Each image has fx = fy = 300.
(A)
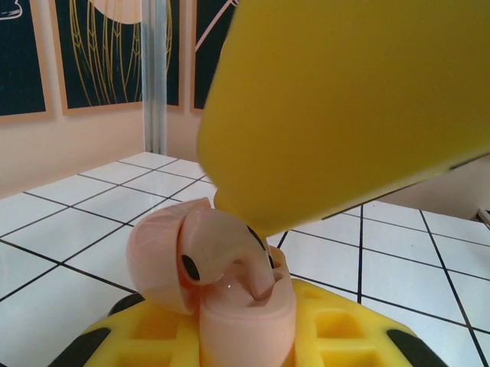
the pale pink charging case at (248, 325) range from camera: 0.055 m
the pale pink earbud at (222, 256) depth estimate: 0.061 m
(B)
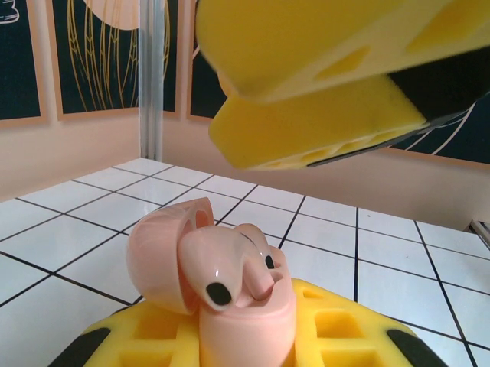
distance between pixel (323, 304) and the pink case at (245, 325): 0.027 m
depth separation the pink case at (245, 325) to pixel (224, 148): 0.023 m
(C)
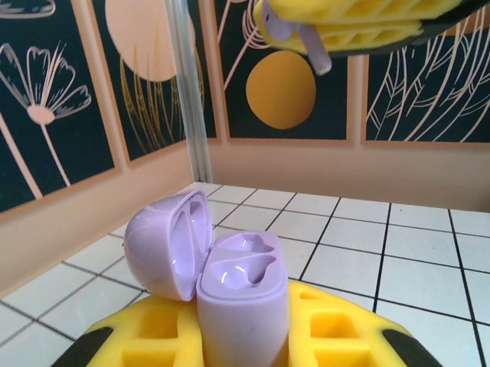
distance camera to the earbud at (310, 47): 0.105 m
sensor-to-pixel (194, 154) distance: 0.876 m
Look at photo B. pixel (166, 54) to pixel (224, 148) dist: 0.715 m
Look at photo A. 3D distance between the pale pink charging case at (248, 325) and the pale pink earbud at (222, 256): 0.014 m
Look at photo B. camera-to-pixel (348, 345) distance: 0.063 m
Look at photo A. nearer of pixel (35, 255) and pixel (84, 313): pixel (84, 313)
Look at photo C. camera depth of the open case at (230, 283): 0.069 m
